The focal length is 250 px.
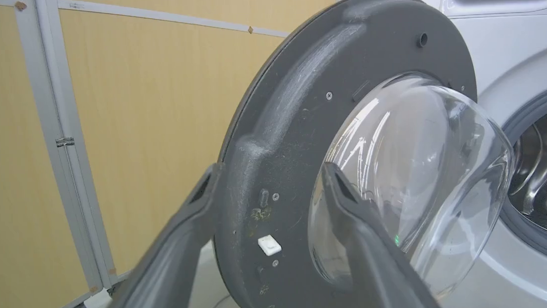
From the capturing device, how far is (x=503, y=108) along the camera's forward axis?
42.3 cm

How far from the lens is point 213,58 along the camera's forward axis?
2.461 feet

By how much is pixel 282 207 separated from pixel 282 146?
60mm

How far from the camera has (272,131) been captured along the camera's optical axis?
21.5 cm

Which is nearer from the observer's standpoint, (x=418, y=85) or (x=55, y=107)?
(x=418, y=85)

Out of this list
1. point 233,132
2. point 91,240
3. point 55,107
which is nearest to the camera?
point 233,132

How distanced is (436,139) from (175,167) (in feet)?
2.29

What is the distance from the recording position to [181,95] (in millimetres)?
710

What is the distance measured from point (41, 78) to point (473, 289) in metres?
1.01

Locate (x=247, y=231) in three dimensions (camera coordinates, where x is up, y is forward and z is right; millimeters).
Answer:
(-70, 219, -23)

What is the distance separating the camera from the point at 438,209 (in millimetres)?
267

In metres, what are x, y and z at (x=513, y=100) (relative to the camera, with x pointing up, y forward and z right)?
(0.097, 0.409, 0.430)

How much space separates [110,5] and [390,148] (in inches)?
25.39

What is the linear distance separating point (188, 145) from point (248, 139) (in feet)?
1.97

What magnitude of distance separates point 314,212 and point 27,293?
28.99 inches

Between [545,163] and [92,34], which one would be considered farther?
[545,163]

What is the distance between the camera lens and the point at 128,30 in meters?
0.57

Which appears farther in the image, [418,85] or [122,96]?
[122,96]

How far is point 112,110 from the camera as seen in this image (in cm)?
59.5

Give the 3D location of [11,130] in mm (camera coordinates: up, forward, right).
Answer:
(47, 463, -515)

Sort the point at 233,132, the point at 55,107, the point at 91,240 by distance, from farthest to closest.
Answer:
1. the point at 91,240
2. the point at 55,107
3. the point at 233,132

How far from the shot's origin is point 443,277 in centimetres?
29.6

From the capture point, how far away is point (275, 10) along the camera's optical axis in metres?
0.87
